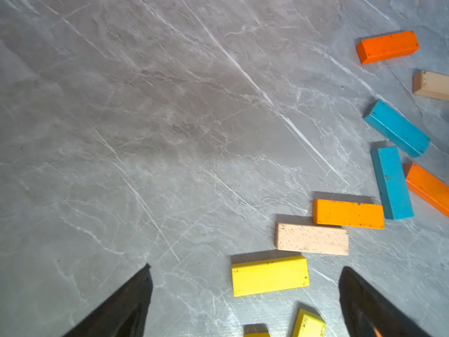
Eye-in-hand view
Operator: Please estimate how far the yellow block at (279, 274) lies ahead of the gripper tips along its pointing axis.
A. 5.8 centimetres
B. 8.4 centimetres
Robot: B
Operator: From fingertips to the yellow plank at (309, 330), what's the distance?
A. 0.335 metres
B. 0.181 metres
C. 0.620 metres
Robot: B
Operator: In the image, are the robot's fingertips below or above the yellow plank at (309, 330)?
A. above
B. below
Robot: A
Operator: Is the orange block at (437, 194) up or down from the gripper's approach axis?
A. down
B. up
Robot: A
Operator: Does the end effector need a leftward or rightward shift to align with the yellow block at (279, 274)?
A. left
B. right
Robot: B
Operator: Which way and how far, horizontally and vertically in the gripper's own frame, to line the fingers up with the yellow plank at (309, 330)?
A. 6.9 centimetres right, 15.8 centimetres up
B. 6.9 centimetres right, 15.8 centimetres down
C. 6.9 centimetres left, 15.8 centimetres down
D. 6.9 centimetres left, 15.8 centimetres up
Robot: B
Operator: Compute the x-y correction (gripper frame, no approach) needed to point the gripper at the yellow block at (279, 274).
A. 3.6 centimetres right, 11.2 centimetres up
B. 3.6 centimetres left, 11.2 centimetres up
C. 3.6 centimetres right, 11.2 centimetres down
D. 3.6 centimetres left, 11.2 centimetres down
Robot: C
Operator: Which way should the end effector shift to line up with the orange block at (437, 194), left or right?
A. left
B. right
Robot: B
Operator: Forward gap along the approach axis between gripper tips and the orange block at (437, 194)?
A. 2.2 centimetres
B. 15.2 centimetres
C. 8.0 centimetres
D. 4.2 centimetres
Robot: B
